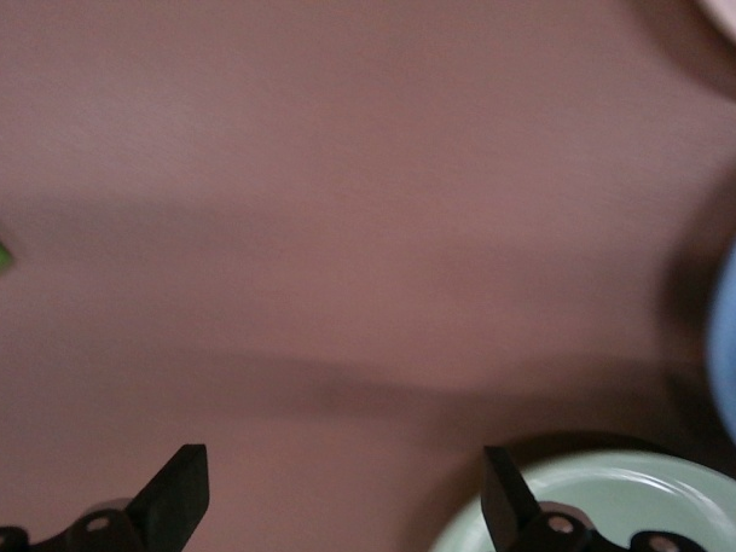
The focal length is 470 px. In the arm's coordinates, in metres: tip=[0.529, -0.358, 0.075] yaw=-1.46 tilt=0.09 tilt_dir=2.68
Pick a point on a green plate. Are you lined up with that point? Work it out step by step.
Green plate: at (631, 492)
Going straight down, the gripper lands at: (361, 387)
Offset right in the picture: about 0.142 m
Offset up in the picture: about -0.057 m
Picture right, in the arm's axes = (cos(yaw), sin(yaw)) = (cos(-1.46), sin(-1.46)) = (0.111, -0.994)
Picture up, in the arm's axes = (-sin(yaw), cos(yaw)) = (0.994, 0.111)
Move = offset right * picture right + offset up * picture up = 0.142 * (0.111, -0.994) + (-0.057) * (0.994, 0.111) = (-0.041, -0.147) m
Goal = tip + move = (0.529, -0.358) + (-0.041, -0.147) = (0.488, -0.505) m
Distance to move = sqrt((-0.041)^2 + (-0.147)^2) = 0.153 m
Lined up (within 0.02 m)? 0.153 >= 0.02, so no
